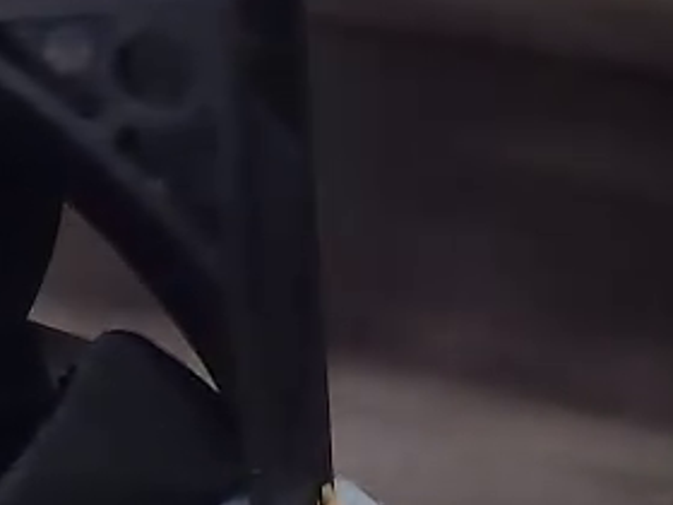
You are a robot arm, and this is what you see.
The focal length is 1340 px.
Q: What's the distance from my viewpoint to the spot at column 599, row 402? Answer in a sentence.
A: Judging by eye, the spot at column 599, row 402 is 197 millimetres from the camera.
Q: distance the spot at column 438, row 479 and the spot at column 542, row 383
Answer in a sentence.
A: From the spot at column 438, row 479 to the spot at column 542, row 383 it is 22 millimetres.
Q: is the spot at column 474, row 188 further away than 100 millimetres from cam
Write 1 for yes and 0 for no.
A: 1
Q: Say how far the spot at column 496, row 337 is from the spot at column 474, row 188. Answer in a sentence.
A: The straight-line distance between the spot at column 496, row 337 and the spot at column 474, row 188 is 23 millimetres.
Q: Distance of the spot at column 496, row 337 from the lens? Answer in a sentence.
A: The estimated depth of the spot at column 496, row 337 from the camera is 200 millimetres.
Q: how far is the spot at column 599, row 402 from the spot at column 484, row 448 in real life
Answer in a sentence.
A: The estimated distance from the spot at column 599, row 402 to the spot at column 484, row 448 is 19 millimetres.
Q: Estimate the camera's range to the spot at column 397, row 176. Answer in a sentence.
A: Looking through the camera, the spot at column 397, row 176 is about 202 millimetres away.
